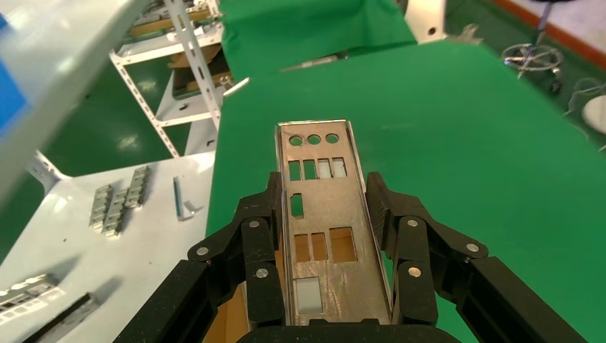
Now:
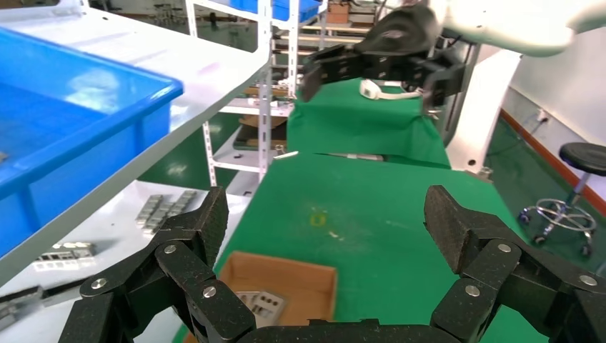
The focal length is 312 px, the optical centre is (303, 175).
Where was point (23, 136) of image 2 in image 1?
out of view
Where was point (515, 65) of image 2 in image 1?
out of view
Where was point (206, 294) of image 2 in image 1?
on the gripper
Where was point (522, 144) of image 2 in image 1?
out of view
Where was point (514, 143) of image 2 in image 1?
out of view
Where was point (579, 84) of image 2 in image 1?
out of view
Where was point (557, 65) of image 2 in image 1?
out of view
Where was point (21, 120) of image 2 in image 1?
out of view
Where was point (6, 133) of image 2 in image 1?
out of view
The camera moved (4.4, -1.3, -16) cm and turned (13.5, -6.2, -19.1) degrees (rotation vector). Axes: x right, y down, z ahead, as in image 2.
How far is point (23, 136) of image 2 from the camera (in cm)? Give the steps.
Match in image 1: out of view, so can't triangulate
Depth by eye: about 33.2 cm
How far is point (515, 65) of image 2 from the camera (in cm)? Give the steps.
Match in image 1: out of view, so can't triangulate
Depth by eye: about 159.5 cm
